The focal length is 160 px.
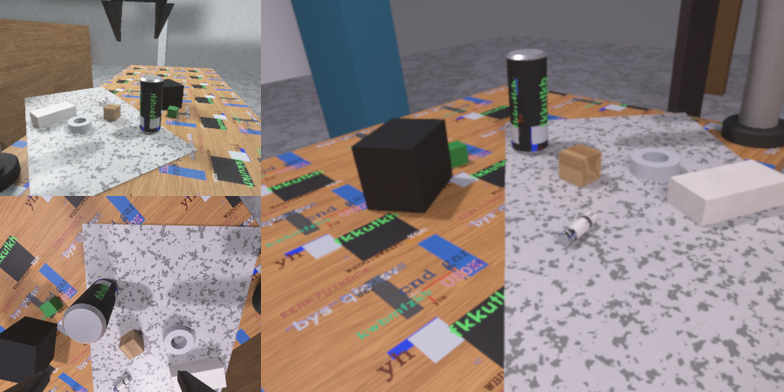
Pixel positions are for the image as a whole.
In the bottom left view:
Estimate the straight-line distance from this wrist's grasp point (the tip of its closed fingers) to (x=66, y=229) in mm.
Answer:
264

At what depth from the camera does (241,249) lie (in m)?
0.279

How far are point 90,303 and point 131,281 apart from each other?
0.134 meters

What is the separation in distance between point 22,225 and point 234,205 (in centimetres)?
36.1

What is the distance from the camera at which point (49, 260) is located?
0.300 meters

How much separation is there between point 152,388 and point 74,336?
0.291 metres

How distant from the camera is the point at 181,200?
26.1 centimetres

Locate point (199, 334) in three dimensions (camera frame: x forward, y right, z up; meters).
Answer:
(0.336, 0.145, -0.086)

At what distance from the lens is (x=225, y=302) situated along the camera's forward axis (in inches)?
12.24

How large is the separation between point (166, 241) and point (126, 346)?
20.7cm

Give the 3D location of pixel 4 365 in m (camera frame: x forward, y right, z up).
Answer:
(0.285, -0.225, -0.127)

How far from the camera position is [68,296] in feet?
1.058

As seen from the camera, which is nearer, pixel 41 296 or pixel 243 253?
pixel 243 253

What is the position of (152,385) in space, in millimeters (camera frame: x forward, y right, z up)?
(384, 53, -218)

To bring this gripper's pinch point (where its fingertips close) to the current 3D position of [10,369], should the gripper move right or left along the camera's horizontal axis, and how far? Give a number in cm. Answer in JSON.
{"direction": "left", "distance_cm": 20.4}

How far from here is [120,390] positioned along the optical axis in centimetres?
39.3

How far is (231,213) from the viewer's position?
0.867 ft

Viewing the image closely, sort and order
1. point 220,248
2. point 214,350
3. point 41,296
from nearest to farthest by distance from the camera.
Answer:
1. point 220,248
2. point 41,296
3. point 214,350

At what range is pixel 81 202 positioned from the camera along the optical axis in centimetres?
26.7

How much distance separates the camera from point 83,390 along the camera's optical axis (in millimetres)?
401

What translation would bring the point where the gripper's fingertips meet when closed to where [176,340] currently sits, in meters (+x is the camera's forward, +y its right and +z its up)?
(0.241, 0.109, -0.048)

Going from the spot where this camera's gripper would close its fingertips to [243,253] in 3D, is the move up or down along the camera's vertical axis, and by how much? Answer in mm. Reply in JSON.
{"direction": "up", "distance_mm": 123}

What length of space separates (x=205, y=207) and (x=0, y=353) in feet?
1.395

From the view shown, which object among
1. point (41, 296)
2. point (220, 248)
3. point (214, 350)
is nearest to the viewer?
point (220, 248)

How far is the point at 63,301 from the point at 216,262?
0.989ft
